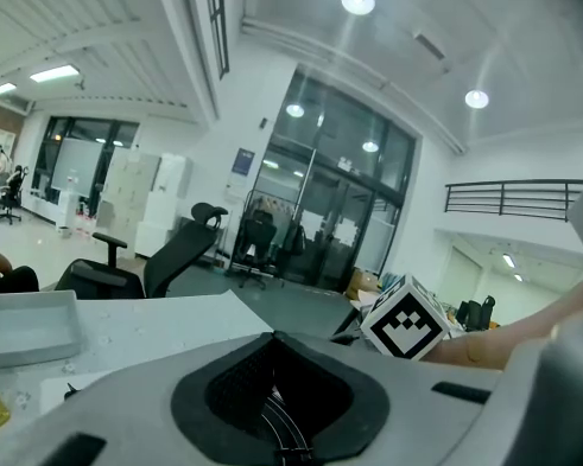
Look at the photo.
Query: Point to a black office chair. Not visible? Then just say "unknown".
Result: (173, 255)
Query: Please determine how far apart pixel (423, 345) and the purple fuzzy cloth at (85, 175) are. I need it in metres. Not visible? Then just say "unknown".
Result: unknown
